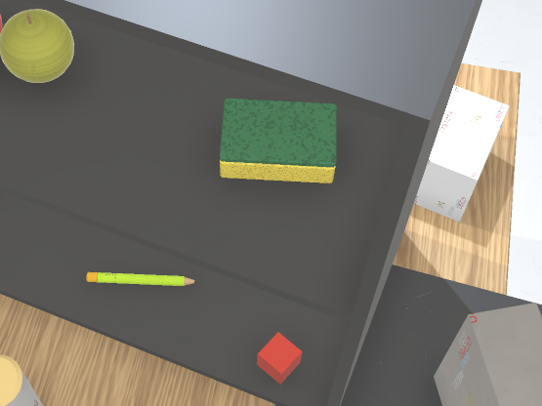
Determine the distance from the box at (503, 378) to the can at (5, 398). Answer in a sentence. My estimate is 44.6 cm.
Determine the distance from point (341, 346) to the marker at (139, 279). Answer in a sentence. My estimate is 23.5 cm.
Determine the distance from point (517, 228) to point (59, 257). Answer in a sentence. My estimate is 132.0 cm.
Determine the distance from point (384, 300) to point (326, 285). Answer in a sentence. My estimate is 31.6 cm.
